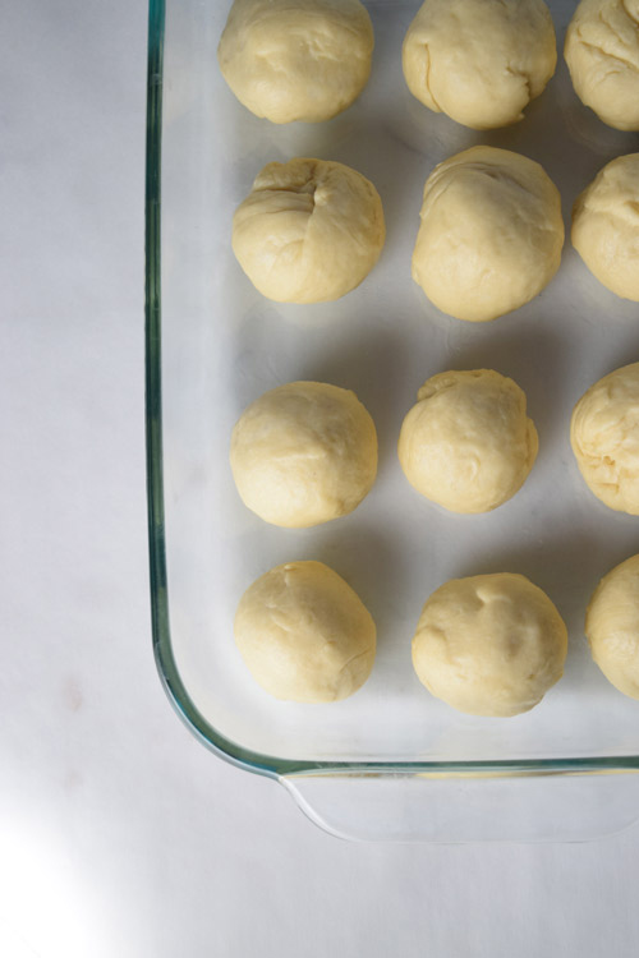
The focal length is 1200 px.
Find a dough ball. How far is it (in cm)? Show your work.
Pixel: (487, 234)
Endpoints: (465, 318), (508, 150)
Size in pixels = √((508 − 465)² + (318 − 150)²) = 173 px
Physical size ≈ 5.6 cm
Distance from the camera = focal length × physical size / size in pixels = 1200 × 5.6 / 173 = 38.8 cm
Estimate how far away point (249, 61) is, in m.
0.39
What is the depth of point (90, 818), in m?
0.44
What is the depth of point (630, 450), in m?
0.38
